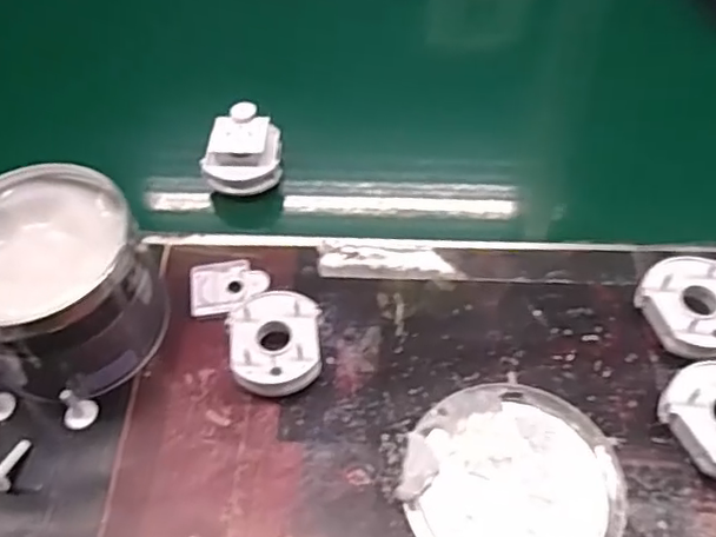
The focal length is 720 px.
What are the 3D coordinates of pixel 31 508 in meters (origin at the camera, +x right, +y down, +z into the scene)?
(-0.206, 0.151, 0.450)

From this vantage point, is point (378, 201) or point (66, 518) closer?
point (66, 518)

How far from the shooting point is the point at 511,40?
96.4cm

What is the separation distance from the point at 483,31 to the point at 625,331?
1.883ft

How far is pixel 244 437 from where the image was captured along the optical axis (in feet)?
1.55

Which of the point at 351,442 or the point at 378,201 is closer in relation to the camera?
the point at 351,442

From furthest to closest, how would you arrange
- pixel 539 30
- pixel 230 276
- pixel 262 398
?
pixel 539 30 > pixel 230 276 > pixel 262 398

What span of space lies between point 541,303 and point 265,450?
22.2 cm

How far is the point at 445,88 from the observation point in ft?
3.51

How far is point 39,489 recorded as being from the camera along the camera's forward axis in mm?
456

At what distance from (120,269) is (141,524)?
158 millimetres

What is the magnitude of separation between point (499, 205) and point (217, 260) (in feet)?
0.75

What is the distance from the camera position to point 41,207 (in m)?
0.51

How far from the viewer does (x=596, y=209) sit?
3.320ft

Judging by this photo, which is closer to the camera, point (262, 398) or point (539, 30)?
point (262, 398)

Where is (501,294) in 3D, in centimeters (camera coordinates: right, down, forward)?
(10.4, 1.9, 53.2)

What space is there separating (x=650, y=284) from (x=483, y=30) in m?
0.56

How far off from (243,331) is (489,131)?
0.69 meters

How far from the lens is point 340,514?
44.3cm

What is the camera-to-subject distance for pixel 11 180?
49.3 cm

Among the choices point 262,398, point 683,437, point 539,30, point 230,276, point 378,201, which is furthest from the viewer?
point 539,30

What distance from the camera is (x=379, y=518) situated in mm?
439

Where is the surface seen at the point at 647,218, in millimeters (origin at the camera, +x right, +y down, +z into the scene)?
(383, -66, 970)
